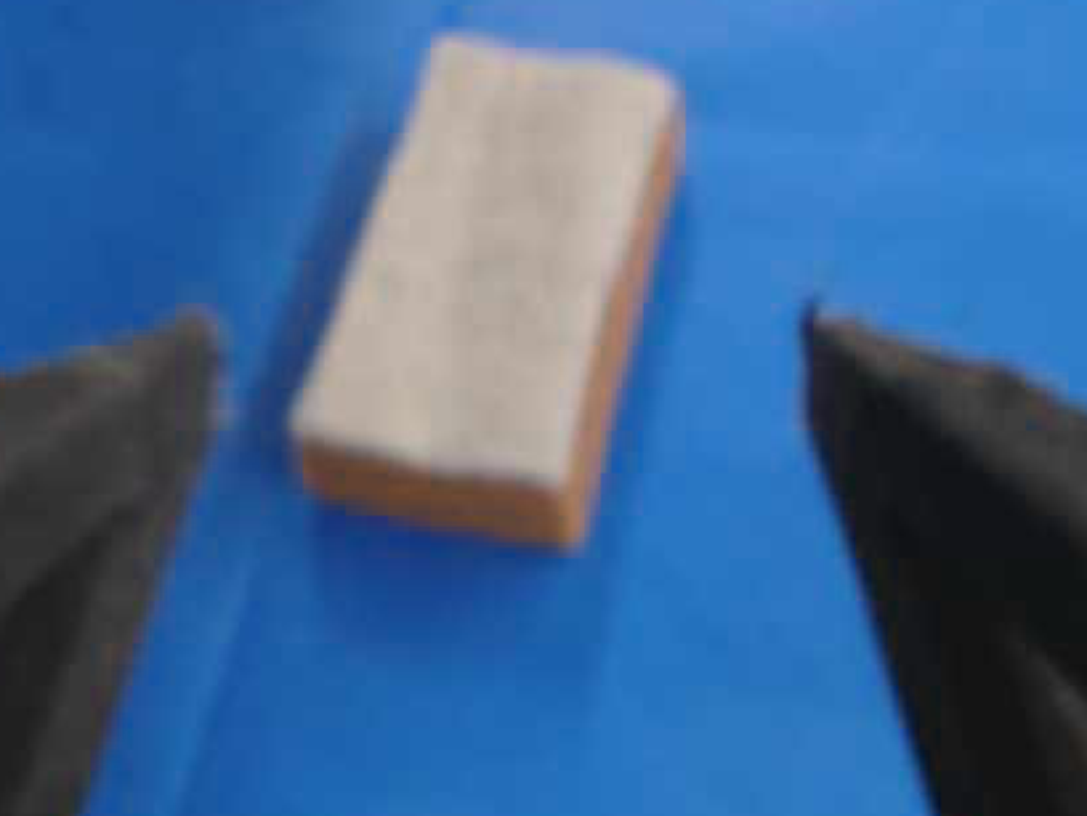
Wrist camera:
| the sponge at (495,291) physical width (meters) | 0.06 |
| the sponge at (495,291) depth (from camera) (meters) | 0.34 |
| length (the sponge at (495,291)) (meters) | 0.11 |
